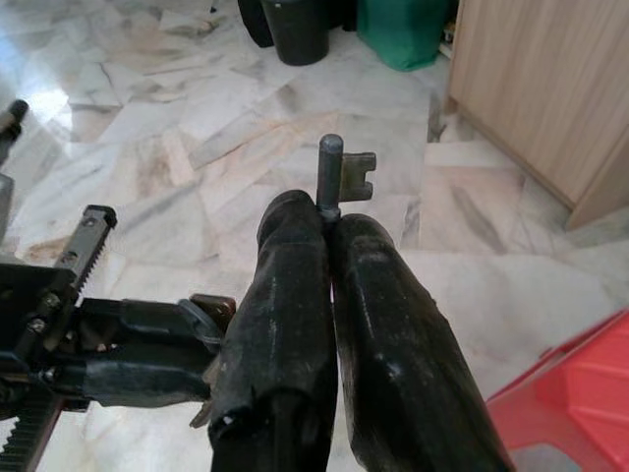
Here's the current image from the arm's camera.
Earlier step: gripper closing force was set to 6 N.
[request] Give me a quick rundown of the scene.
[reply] Wrist view looking down at a pale marble-patterned floor, with black gripper fingers in the foreground. There's a wood-look panel at upper right, a red object at lower right, and dark and green items along the top edge. More black mechanical hardware with a toothed strip is on the left.
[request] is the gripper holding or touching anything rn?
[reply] Yes, it has a grey metal key between its fingertips.
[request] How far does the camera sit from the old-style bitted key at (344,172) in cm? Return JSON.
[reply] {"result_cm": 10.1}
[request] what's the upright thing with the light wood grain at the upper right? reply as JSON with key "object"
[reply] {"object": "wooden cabinet or furniture panel"}
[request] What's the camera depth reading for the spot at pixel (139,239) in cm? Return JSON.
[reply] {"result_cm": 123.3}
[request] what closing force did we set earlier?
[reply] 6 N
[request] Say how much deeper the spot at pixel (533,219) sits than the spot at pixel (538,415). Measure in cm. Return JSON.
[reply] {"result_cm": 63.9}
